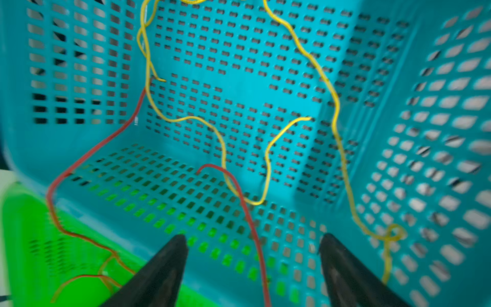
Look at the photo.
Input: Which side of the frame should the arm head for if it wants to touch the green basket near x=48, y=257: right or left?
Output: left
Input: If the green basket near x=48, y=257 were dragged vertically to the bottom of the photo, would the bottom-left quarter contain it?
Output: yes
